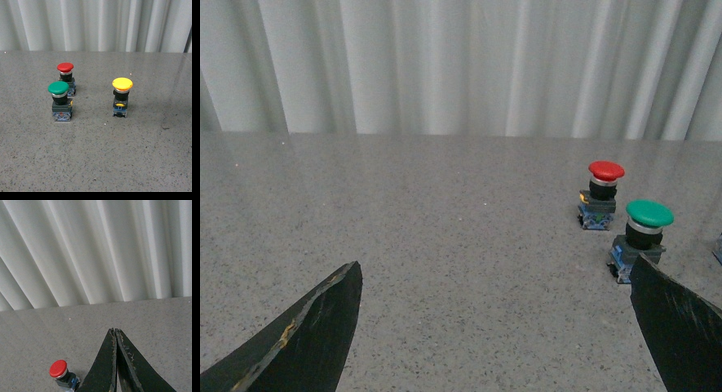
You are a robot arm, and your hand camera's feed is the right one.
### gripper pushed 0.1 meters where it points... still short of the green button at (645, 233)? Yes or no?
Yes

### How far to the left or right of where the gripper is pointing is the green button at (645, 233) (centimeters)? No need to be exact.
15 centimeters right or so.

